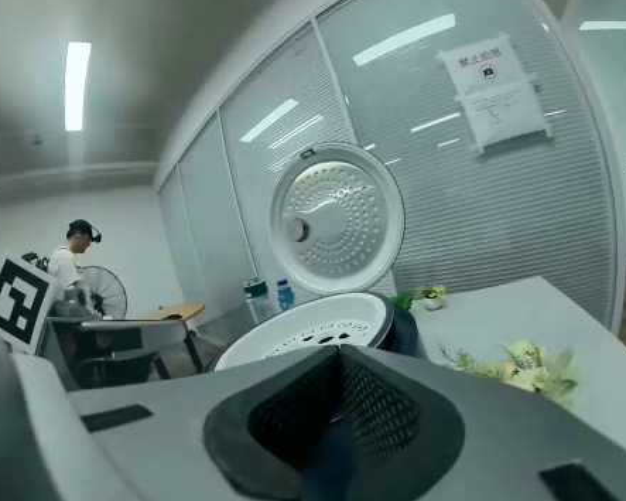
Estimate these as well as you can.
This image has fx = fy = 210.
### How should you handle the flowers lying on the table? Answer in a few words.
Gently, without crushing the petals

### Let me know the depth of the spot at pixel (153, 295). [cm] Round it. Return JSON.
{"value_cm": 275}

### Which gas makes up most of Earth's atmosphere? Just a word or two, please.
Nitrogen

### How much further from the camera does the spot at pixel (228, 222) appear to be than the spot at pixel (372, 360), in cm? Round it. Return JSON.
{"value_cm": 173}

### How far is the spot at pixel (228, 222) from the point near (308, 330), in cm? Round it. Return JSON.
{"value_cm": 169}

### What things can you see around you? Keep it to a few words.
Rice cooker, flowers, bottles, fan, person, table, paper signs

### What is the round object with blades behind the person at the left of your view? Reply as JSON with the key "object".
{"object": "fan"}

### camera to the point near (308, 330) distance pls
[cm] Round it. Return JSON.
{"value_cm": 35}

